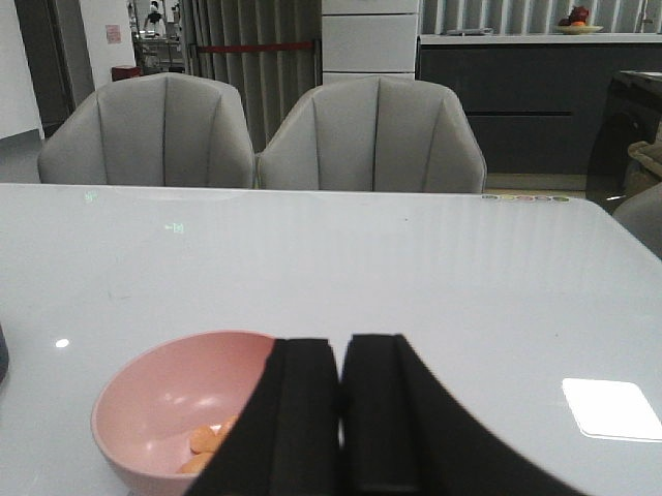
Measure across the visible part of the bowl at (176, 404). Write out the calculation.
Real span ≈ 7.8 cm
Edge pixels: (127, 363), (218, 426)
Span in pixels = sqrt((218 - 127)^2 + (426 - 363)^2) = 111 px
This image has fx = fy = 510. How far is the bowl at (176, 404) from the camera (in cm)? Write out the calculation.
Distance = focal length * real span / span in pixels = 510 * 7.8 / 111 = 35.8 cm
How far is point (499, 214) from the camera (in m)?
0.777
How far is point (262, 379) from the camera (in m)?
0.096
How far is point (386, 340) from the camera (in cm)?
11.3
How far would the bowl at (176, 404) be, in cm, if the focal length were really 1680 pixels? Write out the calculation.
Distance = focal length * real span / span in pixels = 1680 * 7.8 / 111 = 118.1 cm
